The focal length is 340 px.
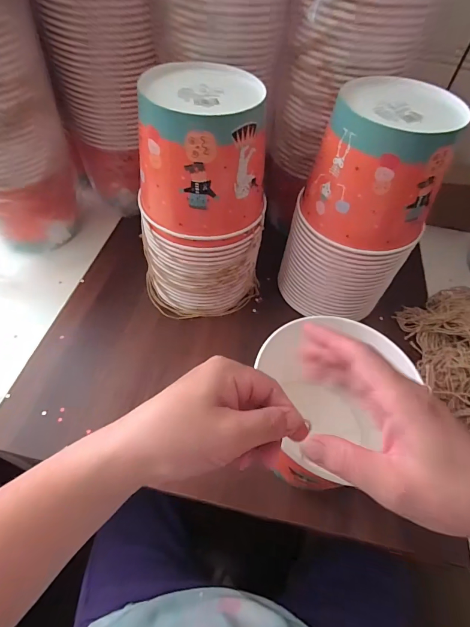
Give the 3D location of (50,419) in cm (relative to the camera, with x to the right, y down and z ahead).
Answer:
(-22.6, 13.0, 41.8)

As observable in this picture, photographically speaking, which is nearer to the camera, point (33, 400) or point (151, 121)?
point (151, 121)

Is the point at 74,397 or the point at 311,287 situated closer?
the point at 74,397

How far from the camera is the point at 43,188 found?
506 mm

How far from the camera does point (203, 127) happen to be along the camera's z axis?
0.322m

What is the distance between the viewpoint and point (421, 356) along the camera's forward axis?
505mm

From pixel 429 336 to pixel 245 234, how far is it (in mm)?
324

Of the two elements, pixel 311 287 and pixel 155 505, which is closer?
pixel 311 287

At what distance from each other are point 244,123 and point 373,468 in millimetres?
316

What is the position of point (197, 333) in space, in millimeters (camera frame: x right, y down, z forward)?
(-56, 30, 513)

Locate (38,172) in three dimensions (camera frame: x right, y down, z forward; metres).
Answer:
(-0.278, -0.199, 0.484)

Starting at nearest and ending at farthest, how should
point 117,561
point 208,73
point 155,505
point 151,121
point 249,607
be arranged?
1. point 151,121
2. point 208,73
3. point 249,607
4. point 117,561
5. point 155,505

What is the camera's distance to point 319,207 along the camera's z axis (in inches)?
16.15

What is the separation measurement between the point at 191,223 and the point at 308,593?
0.641 metres

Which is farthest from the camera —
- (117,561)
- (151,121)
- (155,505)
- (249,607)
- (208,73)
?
(155,505)

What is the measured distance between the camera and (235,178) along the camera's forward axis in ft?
1.217

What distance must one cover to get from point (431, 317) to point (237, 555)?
53.4 centimetres

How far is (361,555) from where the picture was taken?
593 millimetres

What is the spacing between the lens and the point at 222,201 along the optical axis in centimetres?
38.2

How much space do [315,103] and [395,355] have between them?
33.7 centimetres

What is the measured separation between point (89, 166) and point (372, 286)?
19.70 inches

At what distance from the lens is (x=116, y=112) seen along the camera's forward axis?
514mm

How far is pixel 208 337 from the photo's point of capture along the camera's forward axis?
0.513m
